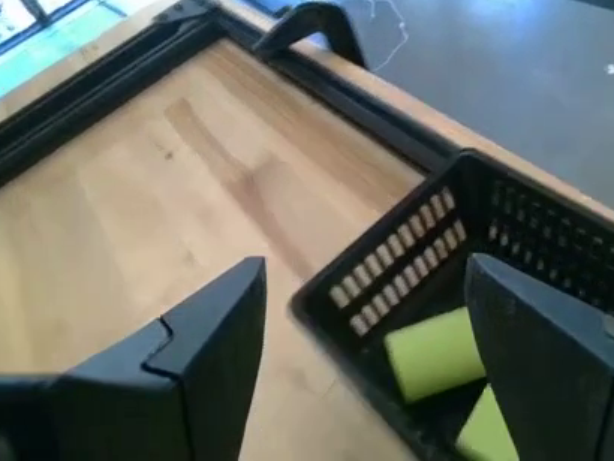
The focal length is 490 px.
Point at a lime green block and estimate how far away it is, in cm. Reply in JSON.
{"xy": [430, 349], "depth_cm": 20.0}
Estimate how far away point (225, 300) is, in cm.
8.3
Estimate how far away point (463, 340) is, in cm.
20.0
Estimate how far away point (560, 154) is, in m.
1.381
